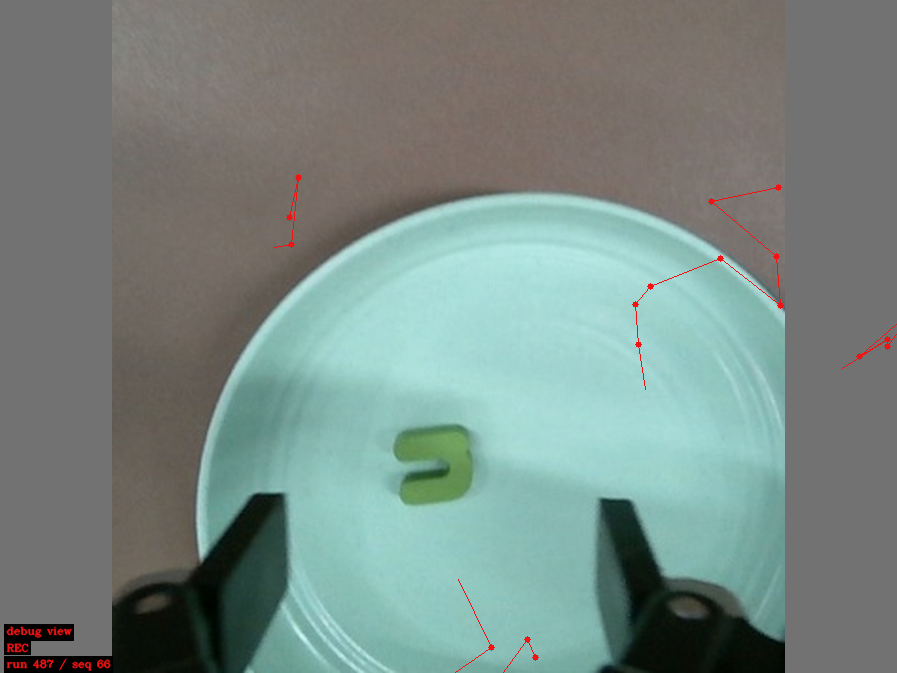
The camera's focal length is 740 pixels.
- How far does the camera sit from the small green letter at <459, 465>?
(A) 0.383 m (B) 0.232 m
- B
